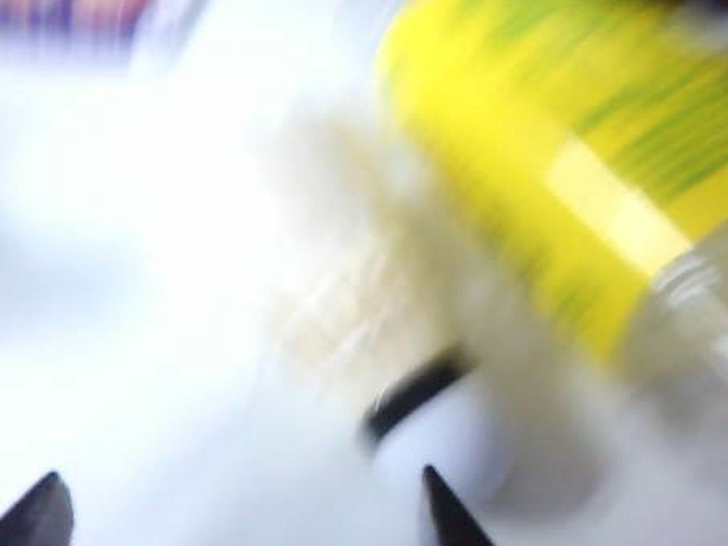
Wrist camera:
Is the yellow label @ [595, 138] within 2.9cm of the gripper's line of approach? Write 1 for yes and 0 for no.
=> 0
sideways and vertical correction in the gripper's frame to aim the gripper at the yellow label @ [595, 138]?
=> The gripper should go 5.8cm to the right and 2.1cm up.
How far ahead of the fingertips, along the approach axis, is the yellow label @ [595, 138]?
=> Roughly 5.7cm ahead of the tips.
